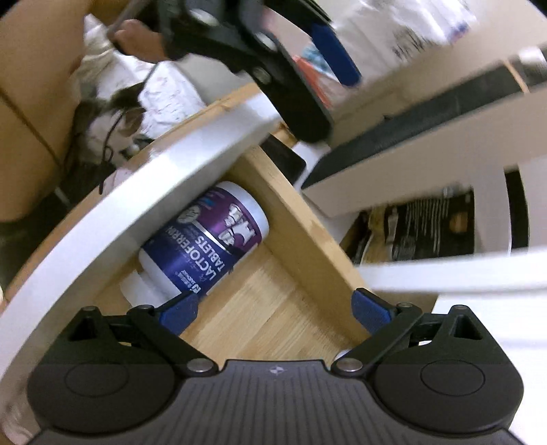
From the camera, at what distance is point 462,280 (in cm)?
14.6

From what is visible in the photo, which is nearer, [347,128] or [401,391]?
[401,391]

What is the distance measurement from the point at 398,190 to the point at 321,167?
182mm

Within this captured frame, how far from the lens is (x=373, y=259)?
0.519 meters

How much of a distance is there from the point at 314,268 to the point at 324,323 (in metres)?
0.086

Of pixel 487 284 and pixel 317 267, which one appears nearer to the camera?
pixel 487 284

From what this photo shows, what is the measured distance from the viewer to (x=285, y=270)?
0.258 metres

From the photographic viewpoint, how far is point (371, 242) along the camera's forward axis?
0.546 m

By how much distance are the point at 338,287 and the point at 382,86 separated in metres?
0.412

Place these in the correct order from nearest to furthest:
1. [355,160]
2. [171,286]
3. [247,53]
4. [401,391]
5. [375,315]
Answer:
[401,391], [247,53], [375,315], [171,286], [355,160]

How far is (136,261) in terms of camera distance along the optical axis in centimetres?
16.6

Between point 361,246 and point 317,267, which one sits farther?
point 361,246

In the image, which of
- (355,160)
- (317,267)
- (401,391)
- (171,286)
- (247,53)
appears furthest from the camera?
(355,160)

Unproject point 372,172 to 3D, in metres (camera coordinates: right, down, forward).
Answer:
(0.149, -0.091, 0.359)

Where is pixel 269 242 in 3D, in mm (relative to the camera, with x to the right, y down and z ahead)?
(-5, 9, 239)

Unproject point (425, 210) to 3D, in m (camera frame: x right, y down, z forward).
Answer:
(0.297, -0.042, 0.435)

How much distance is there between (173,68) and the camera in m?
0.691

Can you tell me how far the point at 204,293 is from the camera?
0.556 ft

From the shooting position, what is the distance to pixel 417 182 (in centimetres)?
32.6

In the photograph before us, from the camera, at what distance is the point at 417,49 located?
0.862 feet

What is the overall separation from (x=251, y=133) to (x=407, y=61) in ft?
1.173

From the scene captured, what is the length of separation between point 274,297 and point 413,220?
363mm

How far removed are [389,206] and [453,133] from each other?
0.319 metres
